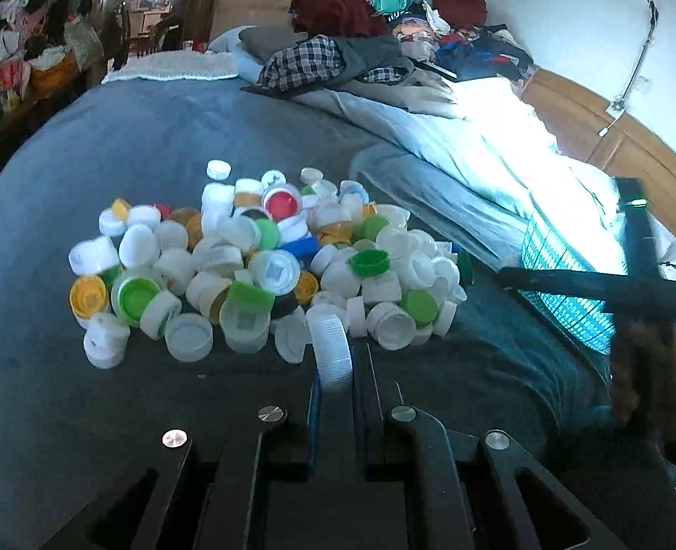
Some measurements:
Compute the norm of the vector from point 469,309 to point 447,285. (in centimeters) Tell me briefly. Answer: The real-world distance between point 469,309 and point 447,285 is approximately 6.2 cm.
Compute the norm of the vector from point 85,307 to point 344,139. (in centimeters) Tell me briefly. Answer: The real-world distance between point 85,307 and point 344,139 is approximately 55.2 cm.
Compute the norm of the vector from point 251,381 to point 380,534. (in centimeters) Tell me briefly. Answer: The real-world distance between point 251,381 and point 380,534 is approximately 12.8 cm.
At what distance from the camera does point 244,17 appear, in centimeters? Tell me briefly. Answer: Point 244,17 sits 115.6 cm from the camera.
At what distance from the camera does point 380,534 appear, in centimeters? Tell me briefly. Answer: In camera coordinates, point 380,534 has a depth of 13.6 cm.
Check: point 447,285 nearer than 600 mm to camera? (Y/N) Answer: Y
